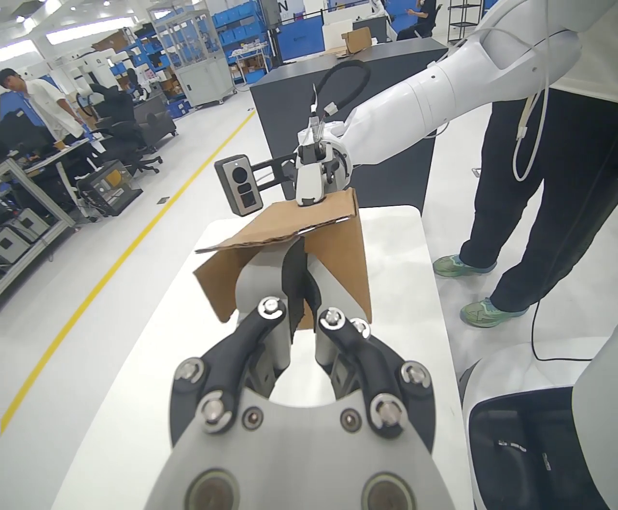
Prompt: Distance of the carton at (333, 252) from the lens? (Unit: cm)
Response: 14.2 cm.

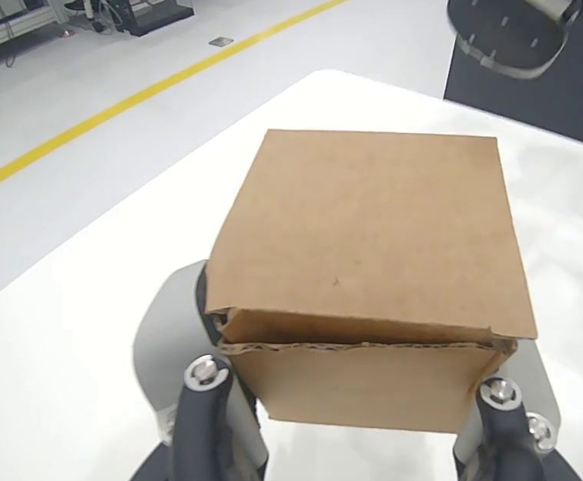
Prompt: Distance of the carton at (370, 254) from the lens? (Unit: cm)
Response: 9.6 cm.

